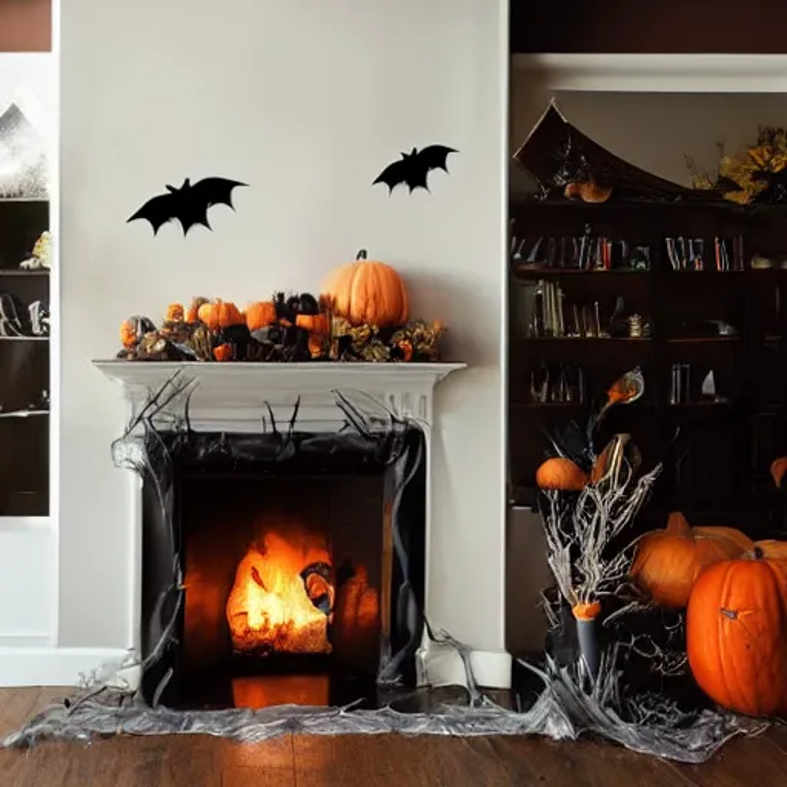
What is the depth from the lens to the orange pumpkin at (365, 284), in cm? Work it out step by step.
Edges: (319, 296), (409, 296)
Physical span across the view ≈ 27.5 cm
Apparent span = 409 - 319 = 90 px
Focal length ≈ 1060 px
Distance = focal length · physical span / apparent span = 1060 · 27.5 / 90 = 323.9 cm
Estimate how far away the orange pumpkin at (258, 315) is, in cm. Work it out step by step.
Edges: (245, 318), (276, 312)
Physical span across the view ≈ 9.5 cm
Apparent span = √((276 - 245)² + (318 - 312)²) = 32 px
Distance = focal length · physical span / apparent span = 1060 · 9.5 / 32 = 314.7 cm
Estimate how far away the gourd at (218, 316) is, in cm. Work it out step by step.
Edges: (198, 318), (239, 310)
Physical span across the view ≈ 12.7 cm
Apparent span = √((239 - 198)² + (318 - 310)²) = 42 px
Distance = focal length · physical span / apparent span = 1060 · 12.7 / 42 = 320.5 cm
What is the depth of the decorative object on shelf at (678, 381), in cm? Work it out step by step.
Edges: (681, 363), (679, 404)
Physical span across the view ≈ 13.8 cm
Apparent span = √((681 - 679)² + (404 - 363)²) = 41 px
Distance = focal length · physical span / apparent span = 1060 · 13.8 / 41 = 356.8 cm
